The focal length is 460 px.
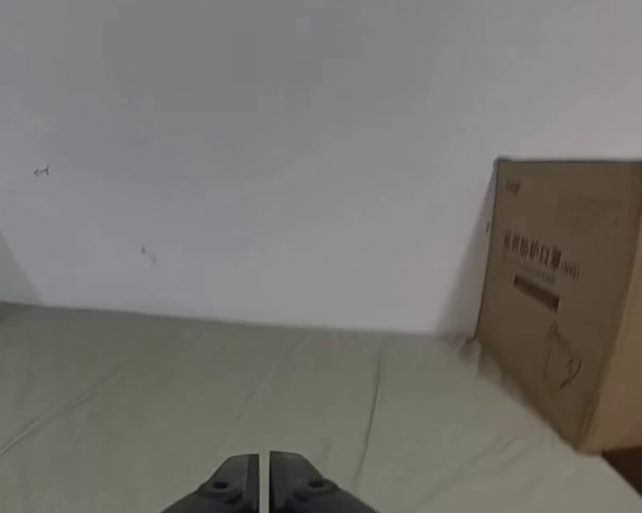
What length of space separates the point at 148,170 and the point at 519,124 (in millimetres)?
998

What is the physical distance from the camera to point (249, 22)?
1.078 metres

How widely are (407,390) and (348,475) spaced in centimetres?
32.0

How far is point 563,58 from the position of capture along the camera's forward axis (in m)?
1.127

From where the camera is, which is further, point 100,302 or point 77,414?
point 100,302

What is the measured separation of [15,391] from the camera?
26.95 inches

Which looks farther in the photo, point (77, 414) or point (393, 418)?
point (393, 418)

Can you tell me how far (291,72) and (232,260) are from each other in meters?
0.508

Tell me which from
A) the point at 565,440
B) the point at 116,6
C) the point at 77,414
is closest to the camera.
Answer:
the point at 77,414

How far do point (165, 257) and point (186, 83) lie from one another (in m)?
0.465

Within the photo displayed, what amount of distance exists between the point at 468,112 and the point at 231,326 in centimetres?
83.3

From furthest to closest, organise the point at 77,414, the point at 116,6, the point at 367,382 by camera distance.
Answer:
the point at 116,6 → the point at 367,382 → the point at 77,414

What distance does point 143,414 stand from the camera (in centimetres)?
69.5

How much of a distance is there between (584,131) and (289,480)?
4.531 feet

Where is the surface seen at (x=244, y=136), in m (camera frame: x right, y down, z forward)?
(-0.191, -0.306, 1.136)

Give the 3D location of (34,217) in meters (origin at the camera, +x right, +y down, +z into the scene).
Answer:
(-0.806, -0.118, 1.138)

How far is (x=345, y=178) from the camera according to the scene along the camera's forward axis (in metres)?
1.170

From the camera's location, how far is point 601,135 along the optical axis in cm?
117.2

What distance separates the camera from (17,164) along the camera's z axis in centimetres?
110.7

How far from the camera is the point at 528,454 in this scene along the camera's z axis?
0.681 metres

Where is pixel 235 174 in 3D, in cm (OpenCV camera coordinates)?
(-21.6, -21.0, 115.3)

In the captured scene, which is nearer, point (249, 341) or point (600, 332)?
point (600, 332)

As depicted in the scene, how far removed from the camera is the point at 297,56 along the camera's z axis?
3.620 ft
